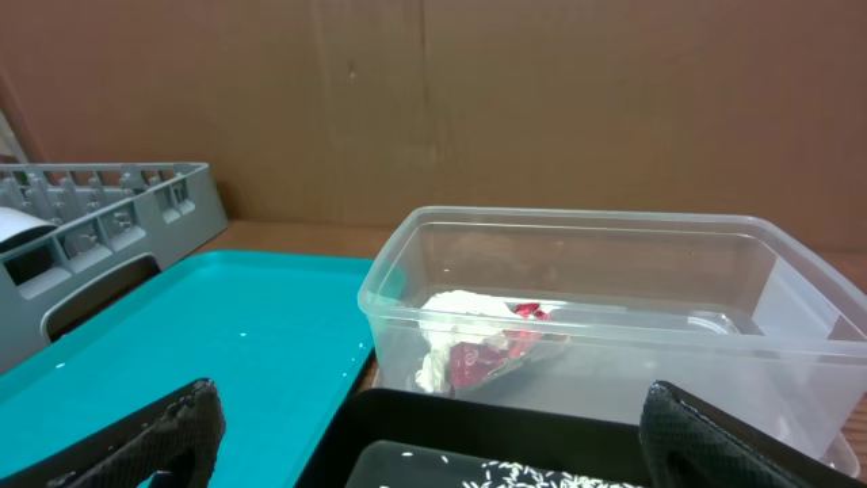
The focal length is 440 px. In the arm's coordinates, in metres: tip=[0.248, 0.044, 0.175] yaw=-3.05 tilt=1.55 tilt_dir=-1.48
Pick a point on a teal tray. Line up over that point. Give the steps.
Teal tray: at (245, 319)
Where the gripper would land: below the image
Gap right in the image ≈ -0.203 m
Gap up in the image ≈ 0.306 m
Image right, in the arm's axes = (cos(yaw), sin(yaw)) = (cos(-3.05), sin(-3.05)) = (-0.996, -0.091)
Image up, in the arm's axes = (-sin(yaw), cos(yaw)) = (0.091, -0.996)
Move = gap right × image right + gap up × image up = -0.203 × (-0.996, -0.091) + 0.306 × (0.091, -0.996) = (0.230, -0.286) m
New position = tip + move = (0.248, 0.044) + (0.230, -0.286) = (0.478, -0.242) m
Length of the move = √(0.230² + (-0.286)²) = 0.367 m
Lined up already (within 0.02 m)? 0.367 ≥ 0.02, so no
